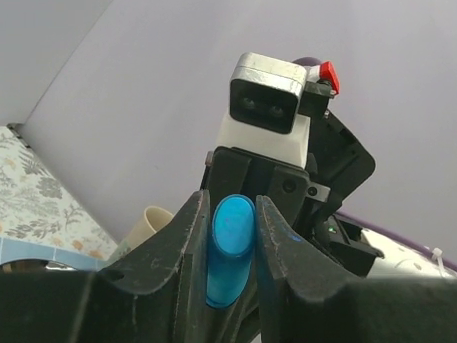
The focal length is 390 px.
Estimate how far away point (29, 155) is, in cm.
73.4
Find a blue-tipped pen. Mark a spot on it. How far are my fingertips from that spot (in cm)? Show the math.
Where the fingertips would meet: pixel (232, 205), depth ~ 14.9 cm
Blue-tipped pen: pixel (231, 239), depth ~ 11.6 cm
Forward = object depth - fingertip depth = 11.6 - 14.9 = -3.3 cm
Right of the fingertips ~ 0.0 cm
Down from the fingertips ~ 0.6 cm
Total distance = sqrt(forward**2 + right**2 + down**2) = sqrt((-3.3)**2 + 0.0**2 + 0.6**2) = 3.4 cm
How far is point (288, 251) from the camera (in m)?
0.090
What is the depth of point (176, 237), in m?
0.099
